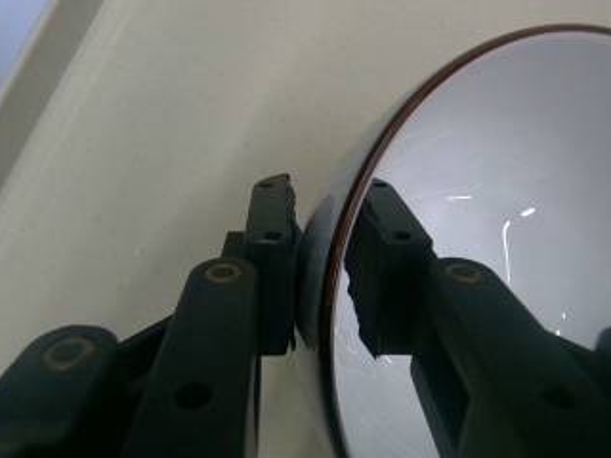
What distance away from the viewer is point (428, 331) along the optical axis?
7.4cm

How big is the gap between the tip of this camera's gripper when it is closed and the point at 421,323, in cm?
4.2

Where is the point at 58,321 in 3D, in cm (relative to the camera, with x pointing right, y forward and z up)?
(-8.0, 13.1, -3.0)

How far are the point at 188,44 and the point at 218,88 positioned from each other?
0.02m

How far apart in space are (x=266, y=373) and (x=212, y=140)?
81 mm

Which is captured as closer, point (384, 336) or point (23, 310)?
point (384, 336)

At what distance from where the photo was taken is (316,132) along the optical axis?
145mm

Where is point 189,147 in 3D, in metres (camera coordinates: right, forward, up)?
(-0.039, 0.139, 0.027)

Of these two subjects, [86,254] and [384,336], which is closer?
[384,336]

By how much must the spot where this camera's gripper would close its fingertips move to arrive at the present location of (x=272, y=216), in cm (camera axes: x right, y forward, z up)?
(-0.8, -1.8, -0.2)

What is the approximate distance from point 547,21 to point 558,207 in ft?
0.24

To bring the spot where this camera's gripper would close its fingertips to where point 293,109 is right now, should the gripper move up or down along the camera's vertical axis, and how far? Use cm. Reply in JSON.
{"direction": "up", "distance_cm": 3.7}

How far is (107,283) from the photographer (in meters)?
0.13

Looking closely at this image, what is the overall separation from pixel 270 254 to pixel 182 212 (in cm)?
6.9

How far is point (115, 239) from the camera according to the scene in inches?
5.29

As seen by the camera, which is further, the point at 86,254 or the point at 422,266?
the point at 86,254

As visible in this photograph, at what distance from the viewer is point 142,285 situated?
0.445 ft

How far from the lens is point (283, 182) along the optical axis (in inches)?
4.34

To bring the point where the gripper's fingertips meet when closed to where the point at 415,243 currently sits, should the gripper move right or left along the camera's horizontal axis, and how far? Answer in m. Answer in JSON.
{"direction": "right", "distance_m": 0.019}

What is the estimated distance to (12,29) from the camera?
0.13 metres

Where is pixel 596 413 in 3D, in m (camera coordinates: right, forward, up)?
(0.032, 0.046, -0.020)

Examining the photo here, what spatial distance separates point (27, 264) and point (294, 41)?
11.7cm

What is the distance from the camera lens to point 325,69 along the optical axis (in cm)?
14.6

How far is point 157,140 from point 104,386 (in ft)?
0.33

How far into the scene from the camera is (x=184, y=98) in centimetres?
13.9
